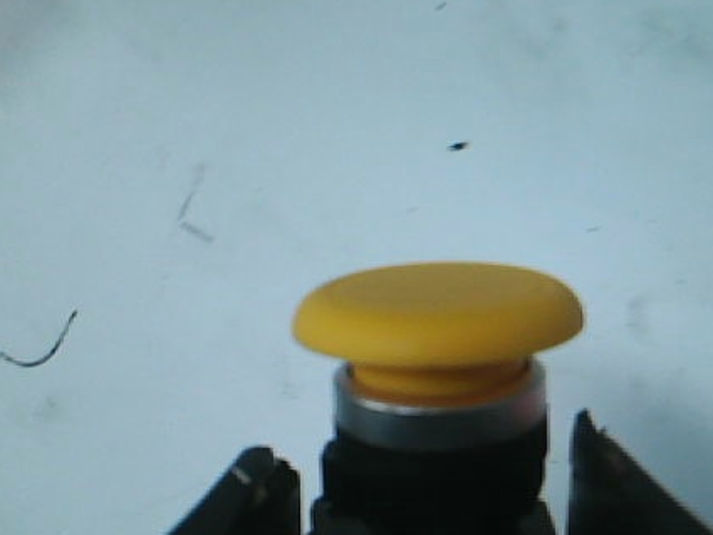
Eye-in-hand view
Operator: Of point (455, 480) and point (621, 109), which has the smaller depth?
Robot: point (455, 480)
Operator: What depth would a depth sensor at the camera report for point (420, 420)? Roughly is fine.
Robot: ~102 millimetres
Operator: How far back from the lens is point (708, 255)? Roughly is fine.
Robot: ~274 millimetres
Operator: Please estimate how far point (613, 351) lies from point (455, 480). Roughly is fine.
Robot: ~192 millimetres
